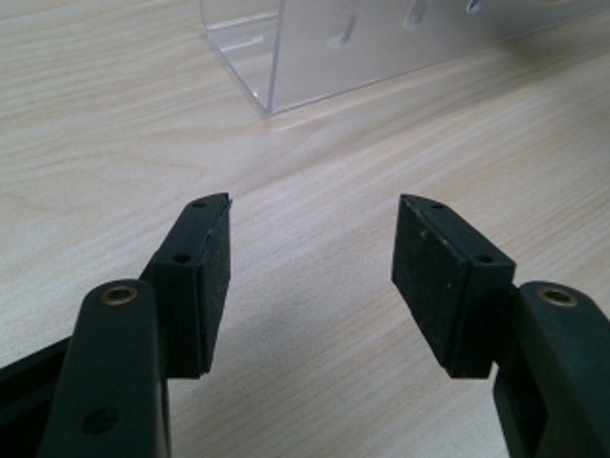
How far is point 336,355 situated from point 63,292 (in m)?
0.087

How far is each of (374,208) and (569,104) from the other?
13.8cm

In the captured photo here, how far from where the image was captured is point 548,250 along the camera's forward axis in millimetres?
167

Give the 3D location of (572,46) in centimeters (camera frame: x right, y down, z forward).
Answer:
(16.0, -10.9, 25.4)

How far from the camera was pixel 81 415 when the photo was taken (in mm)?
48

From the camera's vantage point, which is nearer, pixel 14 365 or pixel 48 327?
pixel 14 365

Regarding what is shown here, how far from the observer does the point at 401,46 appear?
0.619 ft

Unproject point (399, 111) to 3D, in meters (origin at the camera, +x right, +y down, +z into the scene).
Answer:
(0.044, -0.055, 0.196)

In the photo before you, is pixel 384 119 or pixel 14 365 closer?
pixel 14 365

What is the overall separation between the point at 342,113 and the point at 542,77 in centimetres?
12.4

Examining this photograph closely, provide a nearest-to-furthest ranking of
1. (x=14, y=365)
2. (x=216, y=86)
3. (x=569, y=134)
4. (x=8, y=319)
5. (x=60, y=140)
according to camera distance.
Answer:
(x=14, y=365), (x=8, y=319), (x=60, y=140), (x=216, y=86), (x=569, y=134)

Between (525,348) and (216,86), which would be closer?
(525,348)

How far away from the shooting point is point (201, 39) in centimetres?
20.0

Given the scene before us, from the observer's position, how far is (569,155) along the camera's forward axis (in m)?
0.200

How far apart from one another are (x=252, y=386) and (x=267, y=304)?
1.02 inches

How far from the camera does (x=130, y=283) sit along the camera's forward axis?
2.90 inches

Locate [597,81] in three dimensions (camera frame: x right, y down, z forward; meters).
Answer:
(0.164, -0.083, 0.238)

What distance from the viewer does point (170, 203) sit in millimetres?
148

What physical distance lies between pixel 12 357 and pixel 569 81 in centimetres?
28.3

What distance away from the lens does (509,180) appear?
184 millimetres

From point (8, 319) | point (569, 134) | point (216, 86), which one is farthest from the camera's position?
point (569, 134)

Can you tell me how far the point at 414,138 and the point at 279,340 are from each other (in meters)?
0.111

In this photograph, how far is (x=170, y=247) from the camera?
3.21 inches
